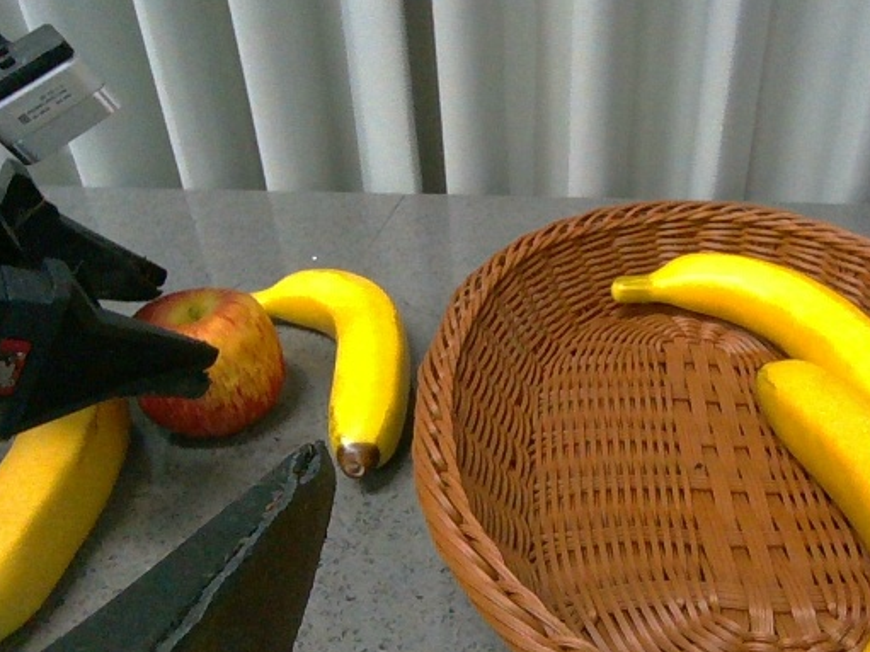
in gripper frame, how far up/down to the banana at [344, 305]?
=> Down: 12.3 cm.
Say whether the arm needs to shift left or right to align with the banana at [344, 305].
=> Left.
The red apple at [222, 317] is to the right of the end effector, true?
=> No.
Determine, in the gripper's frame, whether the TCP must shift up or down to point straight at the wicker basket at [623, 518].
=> Down.
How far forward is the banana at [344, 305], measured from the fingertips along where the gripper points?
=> 25.5 cm.
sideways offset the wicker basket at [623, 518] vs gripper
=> Right: 2.9 cm.
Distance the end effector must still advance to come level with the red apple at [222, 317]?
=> 20.4 cm.
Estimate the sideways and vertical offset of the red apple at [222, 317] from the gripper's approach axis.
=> Left: 15.9 cm, down: 10.0 cm.
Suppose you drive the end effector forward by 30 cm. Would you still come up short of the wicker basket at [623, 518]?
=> No.
